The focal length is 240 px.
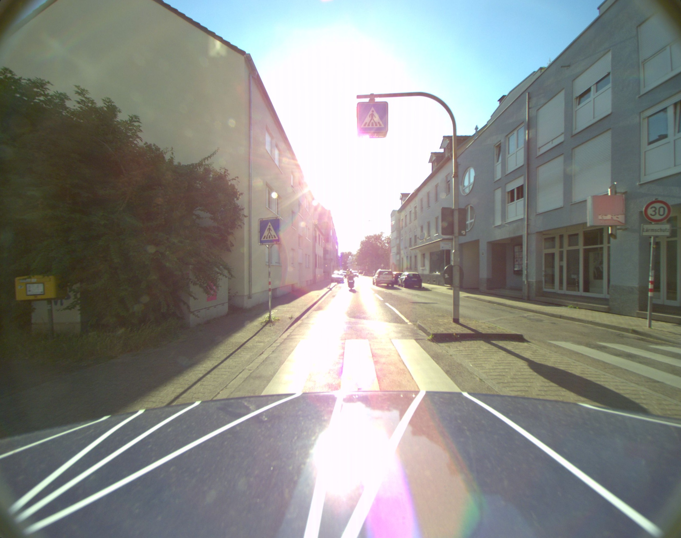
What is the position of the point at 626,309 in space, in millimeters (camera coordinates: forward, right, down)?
(7842, 9334, 1247)

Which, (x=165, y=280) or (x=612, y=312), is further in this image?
(x=612, y=312)

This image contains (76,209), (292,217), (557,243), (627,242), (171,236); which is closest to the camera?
(76,209)

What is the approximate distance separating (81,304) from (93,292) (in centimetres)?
51

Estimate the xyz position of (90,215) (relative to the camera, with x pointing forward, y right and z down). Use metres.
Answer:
(5.28, -5.55, -1.24)

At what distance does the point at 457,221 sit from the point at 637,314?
13472 millimetres

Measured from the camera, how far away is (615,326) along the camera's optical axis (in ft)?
26.6

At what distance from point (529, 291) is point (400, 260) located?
27.9 m

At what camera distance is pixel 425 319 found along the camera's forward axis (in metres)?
12.1

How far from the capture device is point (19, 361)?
171 inches

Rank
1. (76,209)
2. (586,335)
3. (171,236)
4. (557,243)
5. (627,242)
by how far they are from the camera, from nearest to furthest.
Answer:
(76,209) → (171,236) → (627,242) → (586,335) → (557,243)

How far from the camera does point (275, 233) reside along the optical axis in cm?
704

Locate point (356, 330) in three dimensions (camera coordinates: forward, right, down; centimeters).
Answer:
(973, 59, 237)

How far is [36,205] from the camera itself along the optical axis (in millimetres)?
4001

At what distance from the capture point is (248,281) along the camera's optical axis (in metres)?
9.45

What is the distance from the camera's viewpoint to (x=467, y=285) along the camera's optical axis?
64.4 ft

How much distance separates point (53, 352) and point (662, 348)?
14.8 metres

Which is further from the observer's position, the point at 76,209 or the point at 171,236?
the point at 171,236

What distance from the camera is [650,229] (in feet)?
23.9

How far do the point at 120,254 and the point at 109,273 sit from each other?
561 millimetres

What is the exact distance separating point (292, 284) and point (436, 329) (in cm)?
1041

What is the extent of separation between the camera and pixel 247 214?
9.42m

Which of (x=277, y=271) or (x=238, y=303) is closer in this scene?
(x=238, y=303)
